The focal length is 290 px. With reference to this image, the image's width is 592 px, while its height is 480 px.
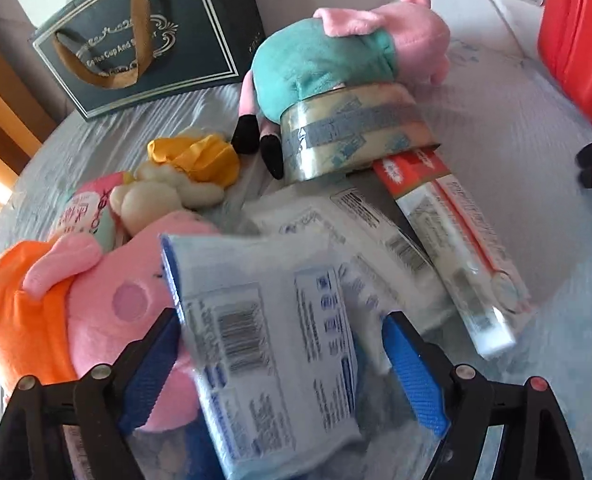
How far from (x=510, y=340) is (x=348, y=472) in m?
0.106

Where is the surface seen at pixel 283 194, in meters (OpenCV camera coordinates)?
(-0.007, -0.026, 0.163)

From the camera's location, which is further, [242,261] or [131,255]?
[131,255]

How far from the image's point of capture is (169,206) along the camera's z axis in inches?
7.00

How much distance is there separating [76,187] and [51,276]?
0.208 meters

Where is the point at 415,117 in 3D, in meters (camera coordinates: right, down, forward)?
(0.076, -0.076, 0.158)

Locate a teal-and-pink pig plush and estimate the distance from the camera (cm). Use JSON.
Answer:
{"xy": [344, 50], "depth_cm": 15.1}

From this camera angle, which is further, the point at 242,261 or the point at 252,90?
the point at 252,90

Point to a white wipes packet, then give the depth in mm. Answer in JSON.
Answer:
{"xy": [273, 350], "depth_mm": 99}

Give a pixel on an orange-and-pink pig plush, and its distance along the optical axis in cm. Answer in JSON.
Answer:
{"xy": [62, 308], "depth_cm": 10.8}

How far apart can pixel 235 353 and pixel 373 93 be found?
15.1cm

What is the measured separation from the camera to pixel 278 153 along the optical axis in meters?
0.191

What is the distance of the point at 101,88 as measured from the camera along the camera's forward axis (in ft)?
0.890

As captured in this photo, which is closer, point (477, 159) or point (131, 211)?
point (131, 211)

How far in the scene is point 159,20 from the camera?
0.199m

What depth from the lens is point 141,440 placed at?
0.130m

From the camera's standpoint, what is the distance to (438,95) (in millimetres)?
224

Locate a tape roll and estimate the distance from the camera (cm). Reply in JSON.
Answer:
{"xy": [353, 130], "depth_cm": 14.8}

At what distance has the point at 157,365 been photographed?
0.081 m

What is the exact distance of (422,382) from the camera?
2.98 inches

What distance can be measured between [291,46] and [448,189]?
0.135 metres

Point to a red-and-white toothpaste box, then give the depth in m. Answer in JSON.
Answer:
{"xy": [457, 242], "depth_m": 0.131}
